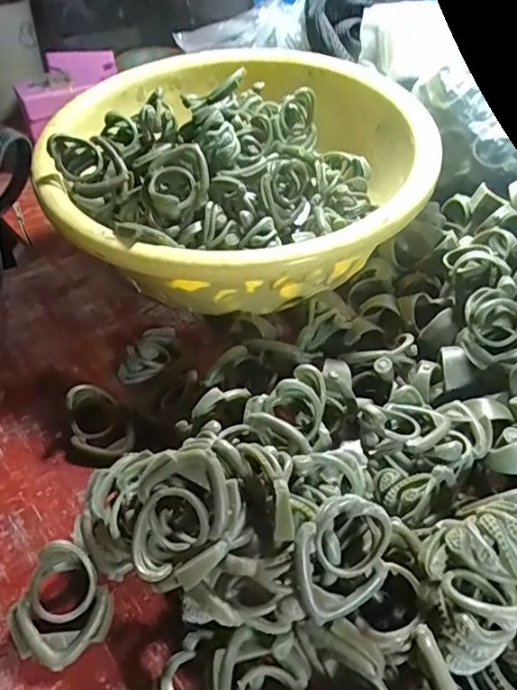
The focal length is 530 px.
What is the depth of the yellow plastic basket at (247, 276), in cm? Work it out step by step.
Edges: (33, 170), (441, 170)
True size ≈ 25.7 cm
Apparent size = 441 - 33 = 408 px
Distance = focal length * true size / apparent size = 530 * 25.7 / 408 = 33.4 cm
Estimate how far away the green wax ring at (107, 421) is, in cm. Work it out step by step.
Edges: (99, 387), (99, 463)
True size ≈ 3.5 cm
Apparent size = 463 - 387 = 76 px
Distance = focal length * true size / apparent size = 530 * 3.5 / 76 = 24.4 cm
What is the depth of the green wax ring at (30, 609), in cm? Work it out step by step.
Edges: (80, 548), (22, 659)
True size ≈ 4.4 cm
Apparent size = sqrt((80 - 22)^2 + (659 - 548)^2) = 125 px
Distance = focal length * true size / apparent size = 530 * 4.4 / 125 = 18.7 cm
